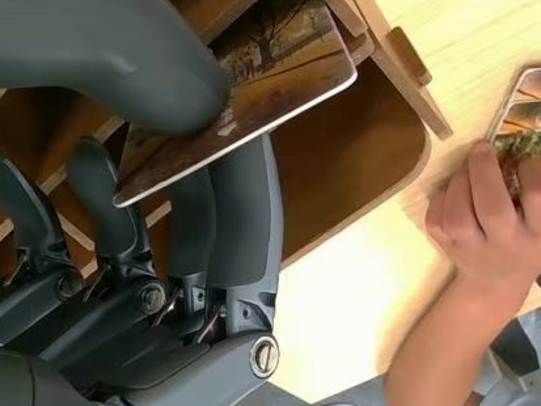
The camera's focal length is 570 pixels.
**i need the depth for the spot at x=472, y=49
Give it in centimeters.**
29.2cm.

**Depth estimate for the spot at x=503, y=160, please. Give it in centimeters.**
35.6cm.

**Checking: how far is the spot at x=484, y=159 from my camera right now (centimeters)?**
33.9cm.

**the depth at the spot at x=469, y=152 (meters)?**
0.347m.

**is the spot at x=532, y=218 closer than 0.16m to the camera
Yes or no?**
No.

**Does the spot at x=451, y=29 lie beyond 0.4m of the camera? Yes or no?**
No.

